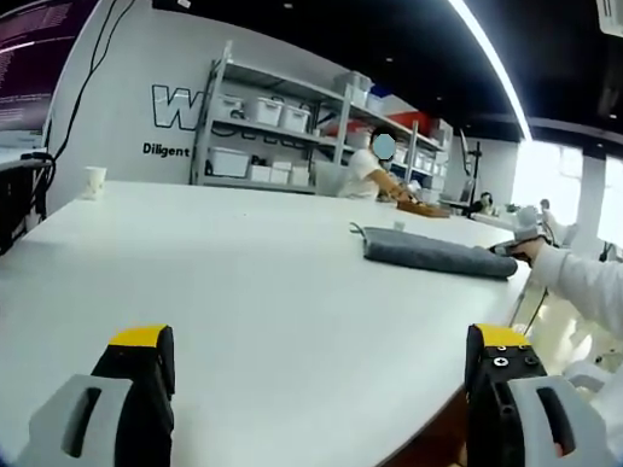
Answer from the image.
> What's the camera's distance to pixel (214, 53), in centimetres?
Approximately 219.8 cm
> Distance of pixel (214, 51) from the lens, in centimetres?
Approximately 218.6 cm
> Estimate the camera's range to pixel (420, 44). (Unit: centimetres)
Approximately 264.2 cm
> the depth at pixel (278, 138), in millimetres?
Approximately 2801 mm
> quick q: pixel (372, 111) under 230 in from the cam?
Yep
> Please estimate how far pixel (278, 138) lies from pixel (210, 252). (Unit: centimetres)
Approximately 269.9 cm
